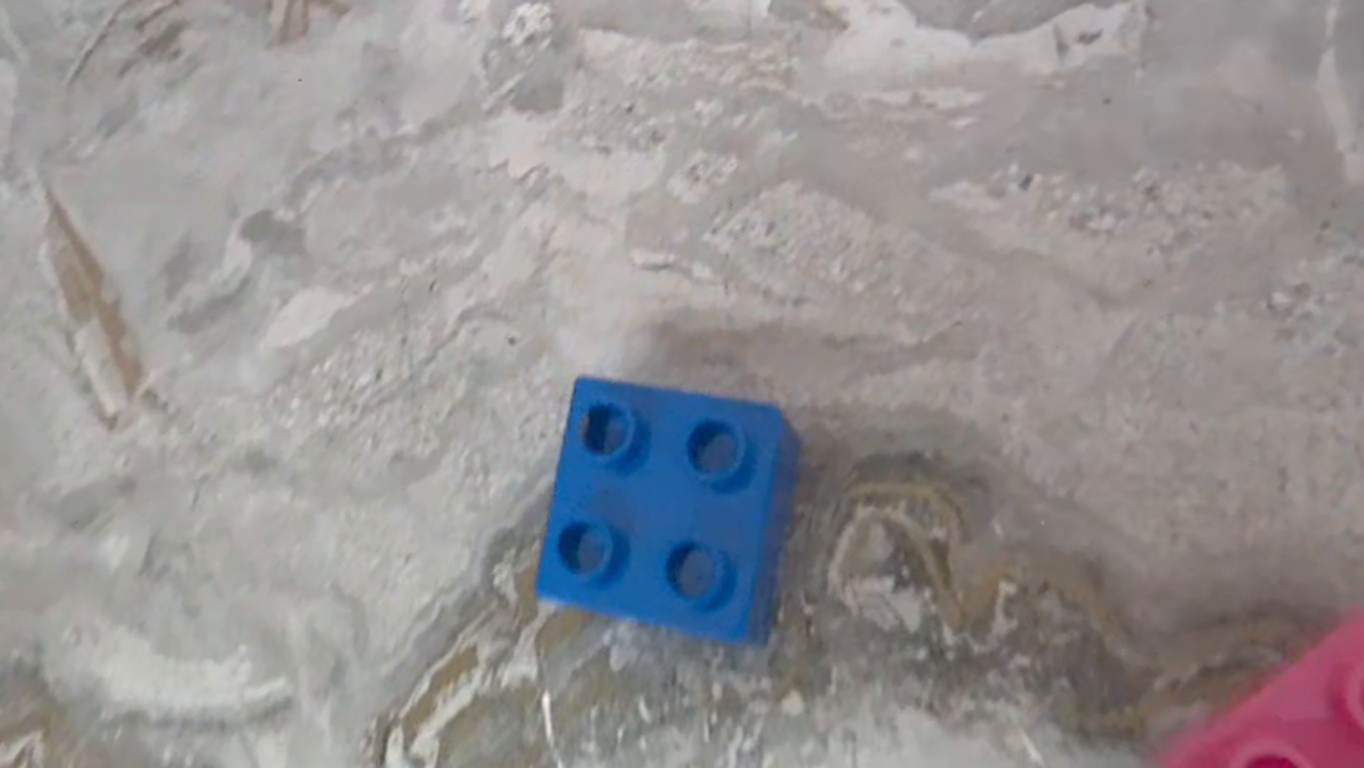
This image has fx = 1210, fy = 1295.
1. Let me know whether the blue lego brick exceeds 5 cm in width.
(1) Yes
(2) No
2
